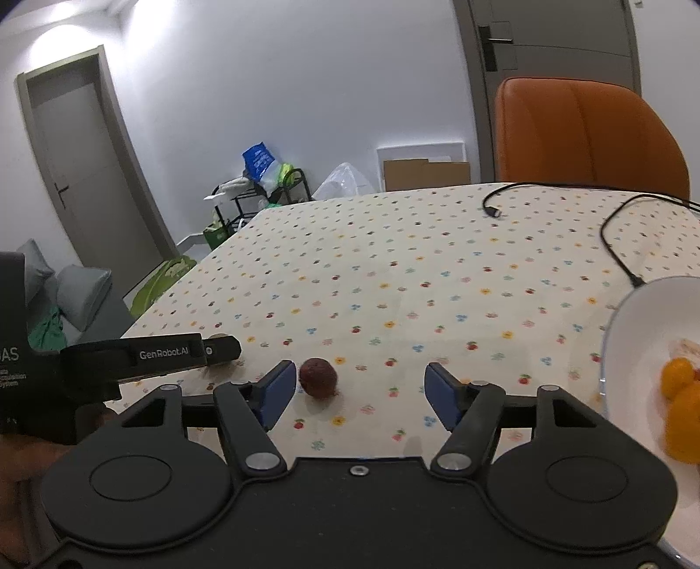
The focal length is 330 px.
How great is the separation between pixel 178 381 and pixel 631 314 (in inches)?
13.49

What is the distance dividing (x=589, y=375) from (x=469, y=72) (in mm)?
1527

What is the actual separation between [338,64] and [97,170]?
199.7cm

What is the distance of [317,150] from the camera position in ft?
5.670

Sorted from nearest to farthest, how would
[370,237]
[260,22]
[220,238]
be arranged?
[370,237] → [260,22] → [220,238]

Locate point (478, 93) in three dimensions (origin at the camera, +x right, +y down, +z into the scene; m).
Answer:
(0.553, -0.914, 1.253)

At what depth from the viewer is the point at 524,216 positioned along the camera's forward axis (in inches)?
13.26

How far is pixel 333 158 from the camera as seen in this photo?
1730 millimetres

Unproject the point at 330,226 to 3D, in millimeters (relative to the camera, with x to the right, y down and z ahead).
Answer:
(-39, -84, 425)

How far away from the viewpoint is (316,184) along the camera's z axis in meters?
1.867

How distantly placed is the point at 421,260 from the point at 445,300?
0.208 ft

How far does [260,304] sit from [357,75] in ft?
5.040

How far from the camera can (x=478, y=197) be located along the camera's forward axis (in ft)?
1.307

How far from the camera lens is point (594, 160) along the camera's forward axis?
47.0cm

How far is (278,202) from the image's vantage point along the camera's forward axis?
1.898 metres

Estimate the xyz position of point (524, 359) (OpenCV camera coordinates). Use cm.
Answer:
(10.6, 4.5, 18.9)

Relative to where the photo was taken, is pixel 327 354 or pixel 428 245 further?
pixel 428 245

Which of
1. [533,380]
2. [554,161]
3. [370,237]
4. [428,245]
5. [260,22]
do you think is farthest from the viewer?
[260,22]

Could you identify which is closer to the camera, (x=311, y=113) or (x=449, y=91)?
(x=449, y=91)

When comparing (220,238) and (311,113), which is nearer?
(311,113)

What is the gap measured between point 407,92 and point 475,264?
1.448 meters

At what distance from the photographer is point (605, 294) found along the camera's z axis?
21.0 centimetres

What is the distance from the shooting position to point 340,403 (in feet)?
0.655
